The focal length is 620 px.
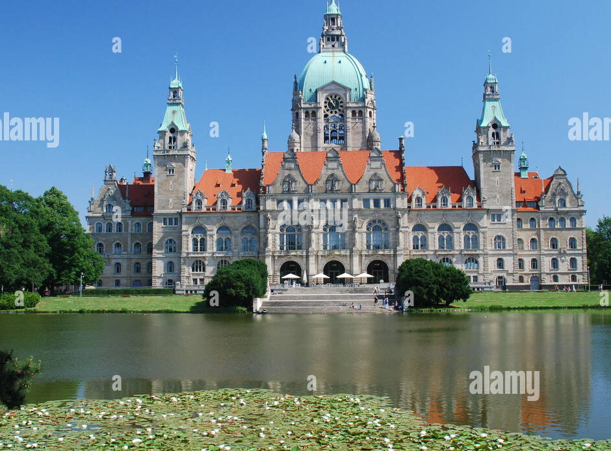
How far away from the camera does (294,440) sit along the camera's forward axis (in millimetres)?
11283

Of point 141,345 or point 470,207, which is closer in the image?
point 141,345

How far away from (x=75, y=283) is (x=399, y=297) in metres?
33.6

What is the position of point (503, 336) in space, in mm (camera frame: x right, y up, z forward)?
(9604, -5374, 29813)

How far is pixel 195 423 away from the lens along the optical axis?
12671 mm

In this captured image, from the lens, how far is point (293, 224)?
7087cm

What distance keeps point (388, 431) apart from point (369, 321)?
1163 inches

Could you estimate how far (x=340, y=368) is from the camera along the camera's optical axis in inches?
802

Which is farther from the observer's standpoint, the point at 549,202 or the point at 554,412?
the point at 549,202

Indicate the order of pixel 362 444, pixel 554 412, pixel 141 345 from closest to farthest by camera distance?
pixel 362 444
pixel 554 412
pixel 141 345

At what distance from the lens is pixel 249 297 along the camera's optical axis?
5286 centimetres

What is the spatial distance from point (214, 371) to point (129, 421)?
23.8 ft

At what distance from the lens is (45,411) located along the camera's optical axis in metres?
13.9

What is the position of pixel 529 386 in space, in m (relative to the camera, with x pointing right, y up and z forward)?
(6.18, -4.44, 16.91)

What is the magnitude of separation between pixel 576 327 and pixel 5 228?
32.2 m

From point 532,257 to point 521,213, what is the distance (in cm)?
526

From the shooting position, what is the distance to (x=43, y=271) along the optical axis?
186ft

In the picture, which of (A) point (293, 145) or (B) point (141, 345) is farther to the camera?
(A) point (293, 145)

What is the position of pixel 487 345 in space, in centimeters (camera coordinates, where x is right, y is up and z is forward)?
(779, -512, 2625)

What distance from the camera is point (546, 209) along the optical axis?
72.6 m

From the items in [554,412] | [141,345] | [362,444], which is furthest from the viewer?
[141,345]

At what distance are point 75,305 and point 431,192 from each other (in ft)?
135

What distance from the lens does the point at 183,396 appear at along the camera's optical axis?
15619 millimetres
